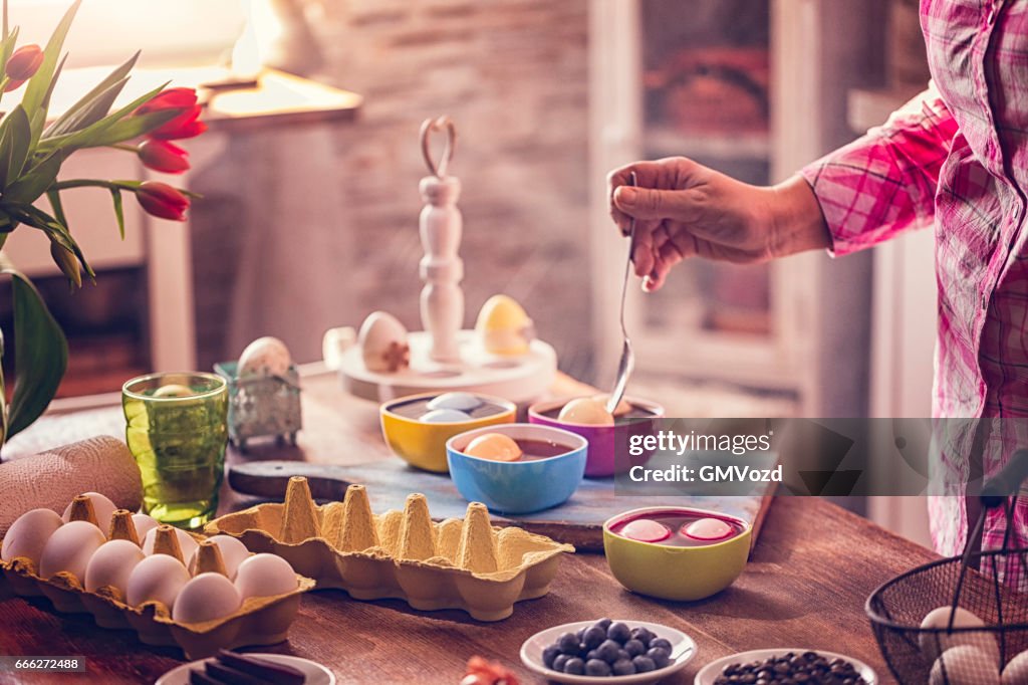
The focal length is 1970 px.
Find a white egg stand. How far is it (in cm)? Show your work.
Location: (446, 313)
Opposite edges: (428, 121), (457, 390)
Size in pixels = √((457 - 428)² + (390 - 121)²) = 271 px
Physical size ≈ 25.4 cm
Depth = focal length × physical size / size in pixels = 1970 × 25.4 / 271 = 184.6 cm
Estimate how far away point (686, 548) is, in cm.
140.6
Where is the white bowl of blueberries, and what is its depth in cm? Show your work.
Location: (607, 651)
Opposite edges: (521, 653), (694, 649)
Size in pixels = √((694 - 521)² + (653 - 649)²) = 173 px
Physical size ≈ 11.5 cm
Depth = focal length × physical size / size in pixels = 1970 × 11.5 / 173 = 131.0 cm
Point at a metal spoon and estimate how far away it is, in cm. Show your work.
Location: (627, 343)
Opposite edges: (612, 413), (633, 172)
Size in pixels = √((633 - 612)² + (413 - 172)²) = 242 px
Physical size ≈ 20.7 cm
Depth = focal length × physical size / size in pixels = 1970 × 20.7 / 242 = 168.5 cm
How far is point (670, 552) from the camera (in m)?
1.409
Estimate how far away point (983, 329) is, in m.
1.517
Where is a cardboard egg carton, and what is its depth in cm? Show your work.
Location: (402, 551)
Opposite edges: (214, 520), (553, 576)
Size in pixels = √((553 - 214)² + (576 - 520)²) = 344 px
Physical size ≈ 25.1 cm
Depth = focal length × physical size / size in pixels = 1970 × 25.1 / 344 = 143.7 cm
